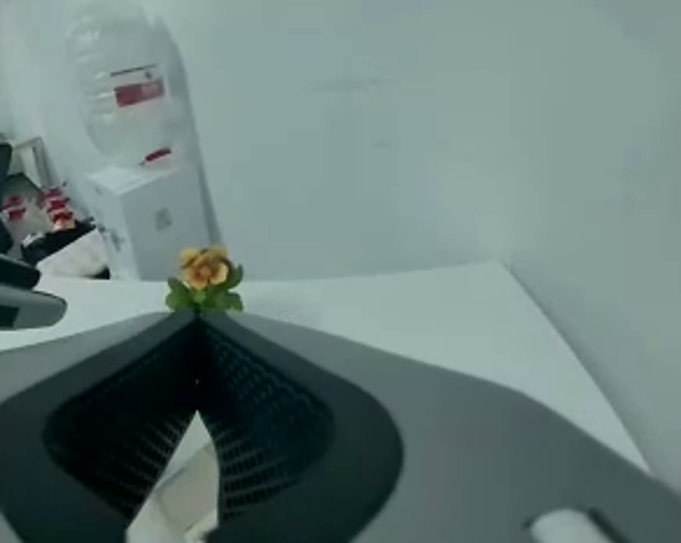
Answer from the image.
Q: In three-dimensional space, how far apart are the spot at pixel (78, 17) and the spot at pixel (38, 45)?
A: ~1.498 m
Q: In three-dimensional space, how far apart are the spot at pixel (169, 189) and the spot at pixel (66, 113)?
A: ~1.320 m
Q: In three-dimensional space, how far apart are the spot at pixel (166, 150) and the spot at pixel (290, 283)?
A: ~0.604 m
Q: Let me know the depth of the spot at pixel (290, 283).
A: ~0.618 m
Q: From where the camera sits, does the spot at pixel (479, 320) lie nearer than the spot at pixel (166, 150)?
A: Yep
